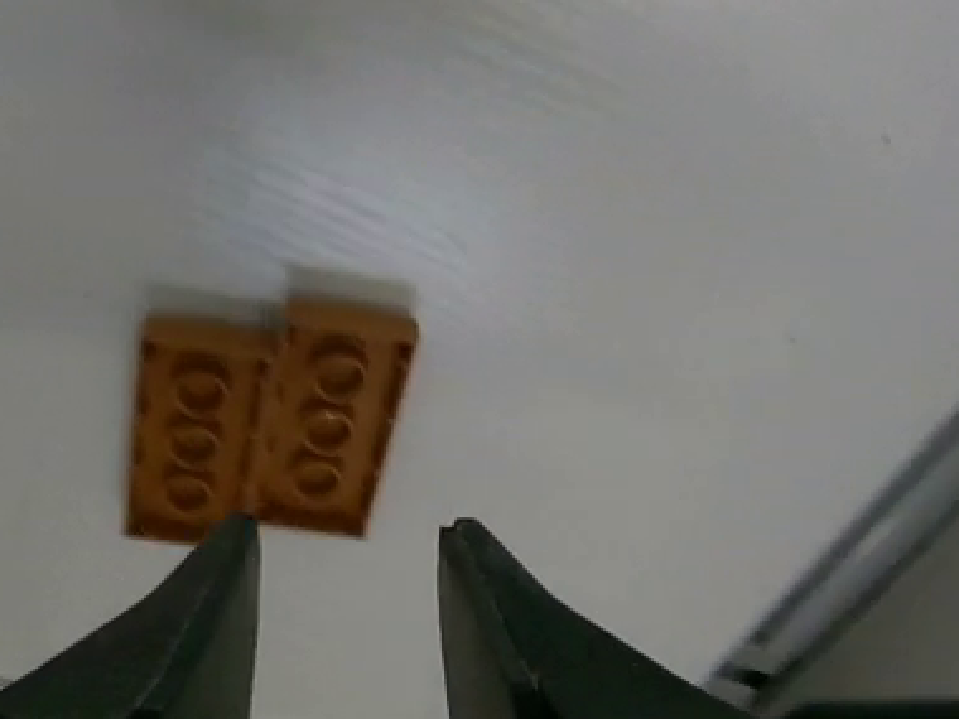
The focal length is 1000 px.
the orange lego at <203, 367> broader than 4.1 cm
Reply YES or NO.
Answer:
NO.
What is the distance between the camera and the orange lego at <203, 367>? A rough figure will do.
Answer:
Looking through the camera, the orange lego at <203, 367> is about 23 cm away.
